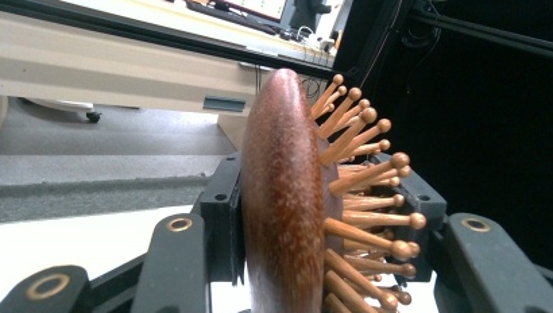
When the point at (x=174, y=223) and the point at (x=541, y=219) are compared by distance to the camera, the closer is the point at (x=174, y=223).
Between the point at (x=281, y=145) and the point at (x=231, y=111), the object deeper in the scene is the point at (x=231, y=111).
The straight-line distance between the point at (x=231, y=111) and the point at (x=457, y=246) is 57.7 inches.
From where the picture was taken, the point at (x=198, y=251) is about 2.5 inches away.
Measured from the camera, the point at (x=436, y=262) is 3.1 inches away.
